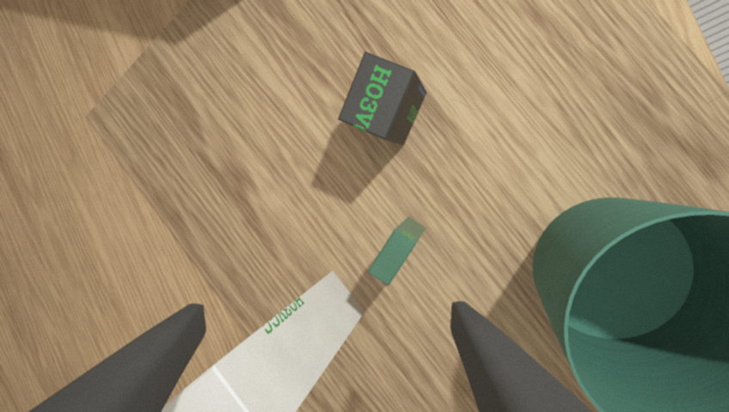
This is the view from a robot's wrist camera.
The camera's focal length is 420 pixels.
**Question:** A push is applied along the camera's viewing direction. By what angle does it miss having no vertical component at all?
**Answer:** around 75 degrees

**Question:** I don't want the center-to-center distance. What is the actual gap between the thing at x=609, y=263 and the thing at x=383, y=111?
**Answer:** around 0.091 m

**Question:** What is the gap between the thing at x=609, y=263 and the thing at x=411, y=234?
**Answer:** around 0.060 m

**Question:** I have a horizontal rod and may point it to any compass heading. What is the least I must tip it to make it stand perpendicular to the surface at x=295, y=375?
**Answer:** around 0 degrees

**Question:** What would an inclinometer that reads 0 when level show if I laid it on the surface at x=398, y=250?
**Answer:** around 0 degrees

